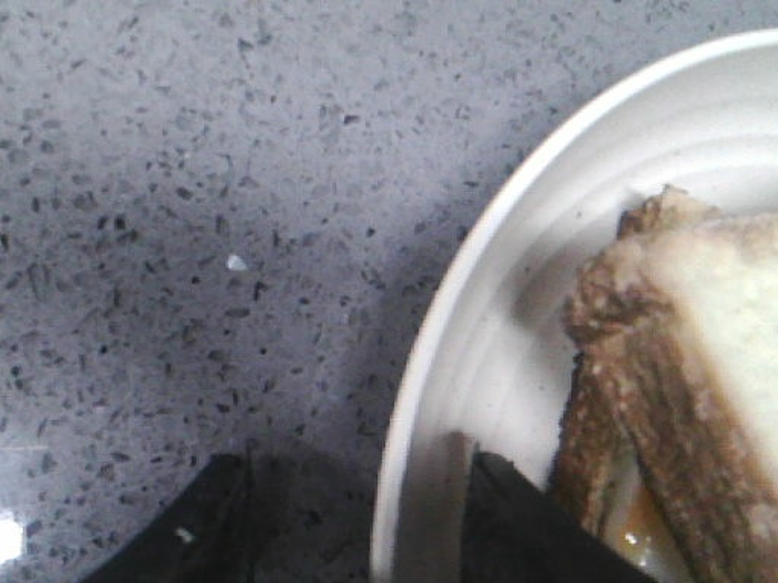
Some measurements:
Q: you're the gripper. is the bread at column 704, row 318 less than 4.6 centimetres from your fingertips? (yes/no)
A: no
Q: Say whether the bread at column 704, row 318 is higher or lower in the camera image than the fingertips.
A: higher
